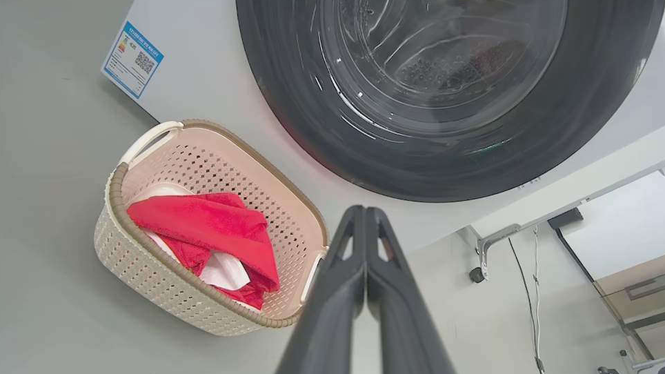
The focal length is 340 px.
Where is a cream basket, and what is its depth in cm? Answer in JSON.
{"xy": [200, 161], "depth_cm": 49.7}
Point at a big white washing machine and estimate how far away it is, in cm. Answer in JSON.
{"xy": [433, 57], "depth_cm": 44.4}
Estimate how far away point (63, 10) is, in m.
0.53
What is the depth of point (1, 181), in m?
0.36
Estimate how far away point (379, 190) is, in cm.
48.6
